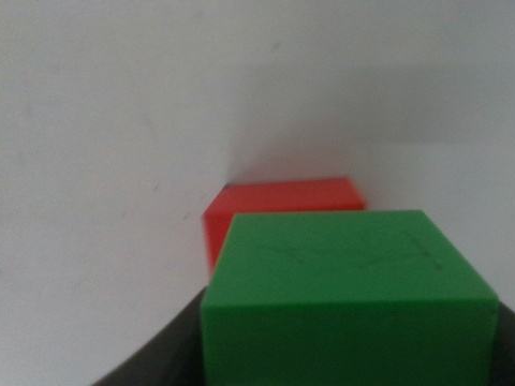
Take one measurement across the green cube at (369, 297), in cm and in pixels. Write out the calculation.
Physical span ≈ 5.8 cm
Opposite edges: (203, 298), (496, 297)
Apparent span = √((496 - 203)² + (298 - 297)²) = 293 px
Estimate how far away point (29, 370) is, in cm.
20.4
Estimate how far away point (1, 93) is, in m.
0.18
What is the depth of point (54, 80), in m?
0.18
